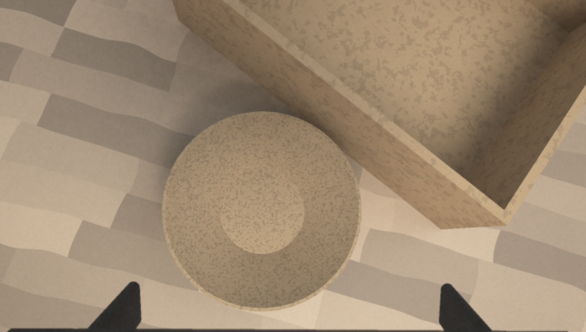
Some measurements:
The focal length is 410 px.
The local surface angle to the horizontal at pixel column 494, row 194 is 90 deg.
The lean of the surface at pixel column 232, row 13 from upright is 1 deg.
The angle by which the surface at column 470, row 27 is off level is 0 deg.
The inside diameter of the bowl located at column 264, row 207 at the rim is 3.6 in.
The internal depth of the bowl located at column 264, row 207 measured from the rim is 0.9 in.
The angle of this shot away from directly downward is 12 deg.
